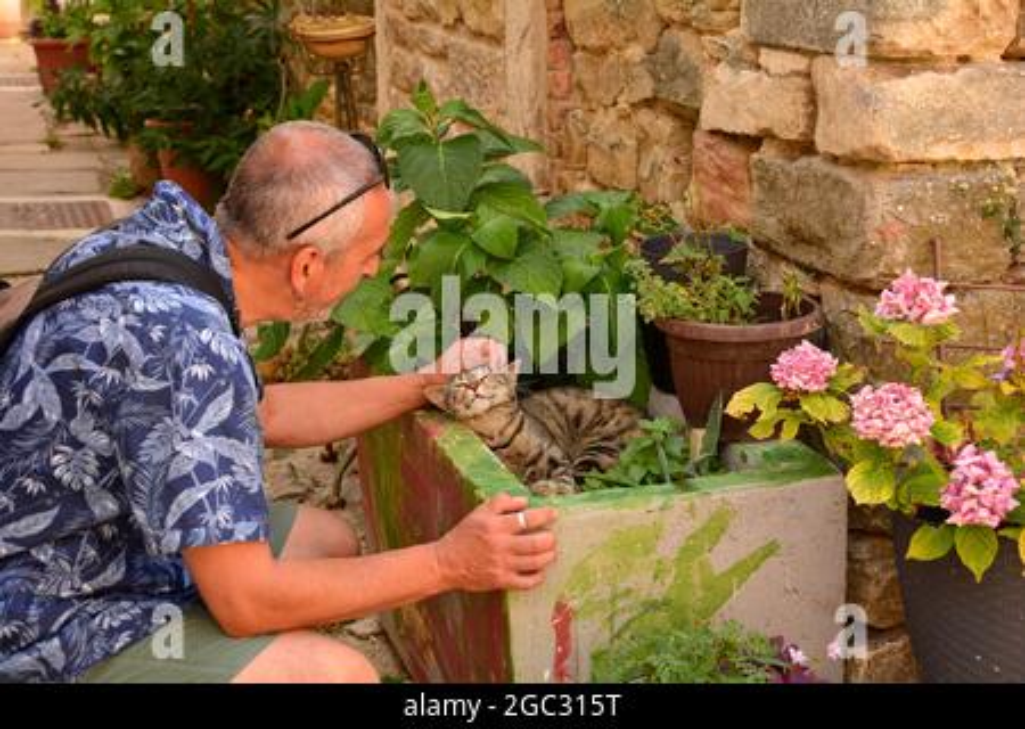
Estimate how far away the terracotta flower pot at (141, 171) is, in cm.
811.7
